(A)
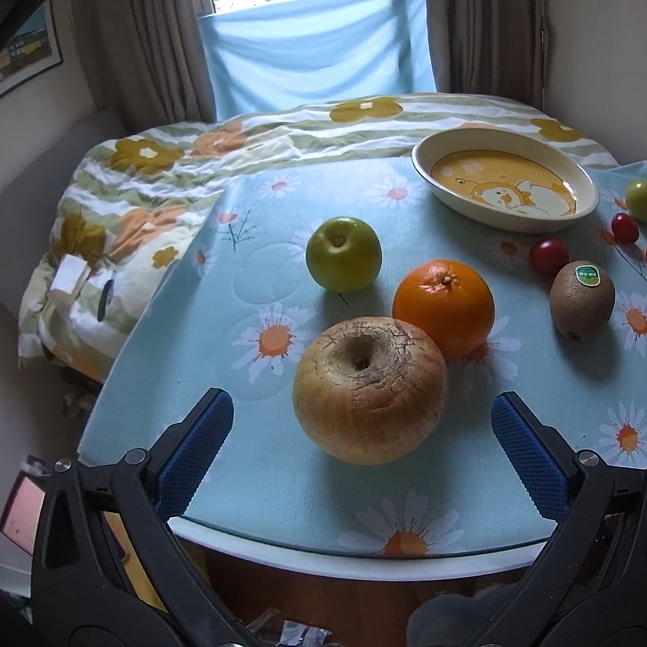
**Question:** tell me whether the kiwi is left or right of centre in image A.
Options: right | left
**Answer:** right

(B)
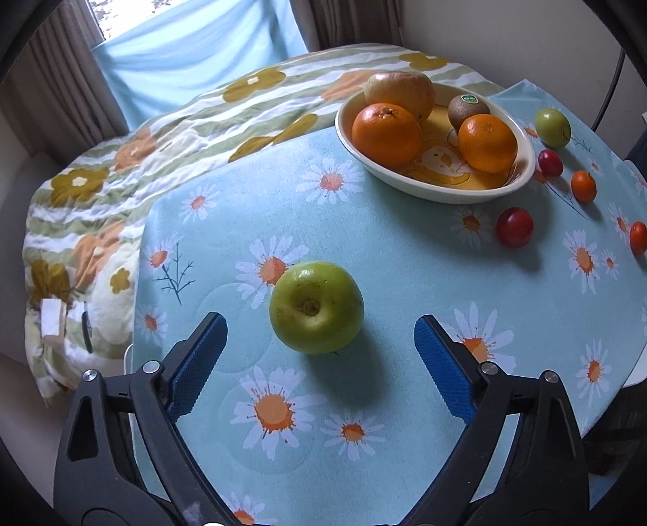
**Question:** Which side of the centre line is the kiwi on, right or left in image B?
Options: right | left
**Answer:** right

